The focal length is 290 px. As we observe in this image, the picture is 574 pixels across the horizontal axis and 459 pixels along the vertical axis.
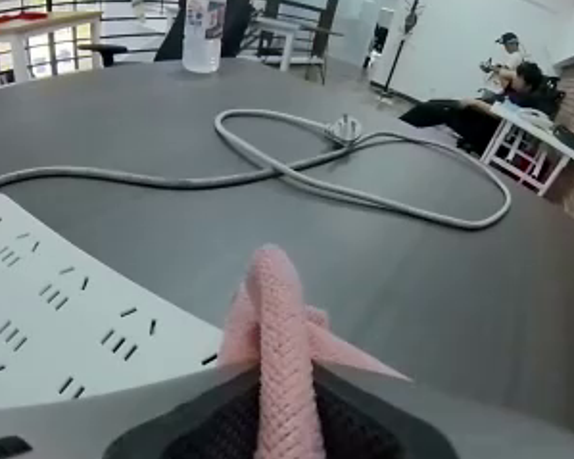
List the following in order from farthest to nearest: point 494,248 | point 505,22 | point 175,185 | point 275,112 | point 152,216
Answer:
point 505,22 → point 275,112 → point 494,248 → point 175,185 → point 152,216

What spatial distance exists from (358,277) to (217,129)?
24.0 cm

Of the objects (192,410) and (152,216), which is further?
(152,216)

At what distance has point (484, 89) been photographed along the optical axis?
309.0 cm

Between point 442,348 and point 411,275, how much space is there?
63 mm

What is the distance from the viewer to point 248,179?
0.27 metres

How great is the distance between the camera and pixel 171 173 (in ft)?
0.82

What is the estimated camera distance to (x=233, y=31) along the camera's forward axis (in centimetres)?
115.7

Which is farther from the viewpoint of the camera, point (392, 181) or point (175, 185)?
point (392, 181)

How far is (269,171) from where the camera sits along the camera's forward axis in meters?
0.28

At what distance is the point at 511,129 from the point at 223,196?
181.0cm

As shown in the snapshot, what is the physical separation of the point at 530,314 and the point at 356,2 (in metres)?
5.78

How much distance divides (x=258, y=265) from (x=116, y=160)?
0.705 feet

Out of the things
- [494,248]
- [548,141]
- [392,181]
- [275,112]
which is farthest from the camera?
[548,141]

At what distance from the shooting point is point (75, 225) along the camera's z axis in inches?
7.16

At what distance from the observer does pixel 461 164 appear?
43.6 centimetres

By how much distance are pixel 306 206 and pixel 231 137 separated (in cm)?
12.8

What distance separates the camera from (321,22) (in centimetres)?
420.4

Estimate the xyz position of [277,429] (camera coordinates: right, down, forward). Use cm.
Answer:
(-0.3, 5.7, 7.3)

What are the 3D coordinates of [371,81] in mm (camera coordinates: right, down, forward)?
(1529, -2667, 4708)

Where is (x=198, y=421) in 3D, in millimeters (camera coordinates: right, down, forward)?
(-21, 45, 60)

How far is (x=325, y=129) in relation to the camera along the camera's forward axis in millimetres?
390

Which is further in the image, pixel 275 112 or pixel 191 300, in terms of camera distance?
pixel 275 112
